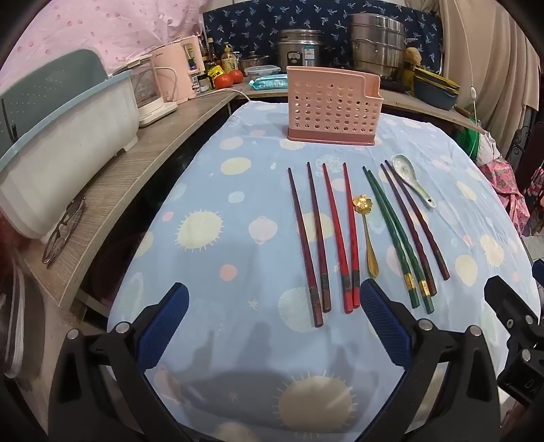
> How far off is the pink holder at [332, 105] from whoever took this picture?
~33.2 centimeters
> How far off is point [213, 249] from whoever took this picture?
~23.9 centimeters
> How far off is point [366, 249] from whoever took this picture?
~22.5 centimeters
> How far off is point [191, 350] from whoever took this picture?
~16.2 centimeters
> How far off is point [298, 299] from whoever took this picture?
~19.4 centimeters
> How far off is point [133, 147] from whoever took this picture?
~38.6 centimeters
